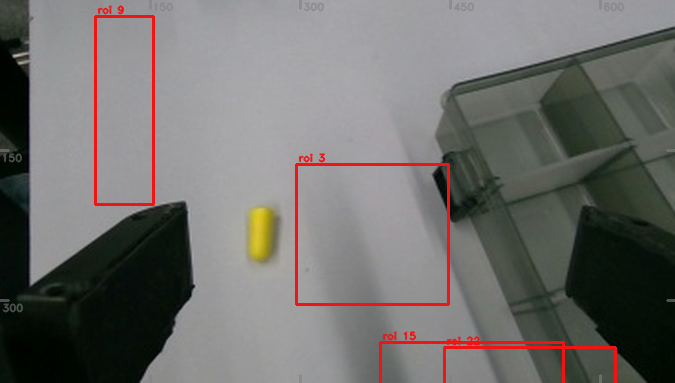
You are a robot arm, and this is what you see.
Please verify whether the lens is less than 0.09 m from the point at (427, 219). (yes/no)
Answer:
No.
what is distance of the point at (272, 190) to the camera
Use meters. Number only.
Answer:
0.208
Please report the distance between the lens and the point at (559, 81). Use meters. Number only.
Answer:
0.197
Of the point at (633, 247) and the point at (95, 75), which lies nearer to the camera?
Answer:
point at (633, 247)
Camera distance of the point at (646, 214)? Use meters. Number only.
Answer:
0.167
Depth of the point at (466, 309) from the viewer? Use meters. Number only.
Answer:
0.183
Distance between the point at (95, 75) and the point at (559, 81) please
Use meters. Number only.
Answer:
0.262
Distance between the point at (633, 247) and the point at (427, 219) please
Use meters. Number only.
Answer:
0.130
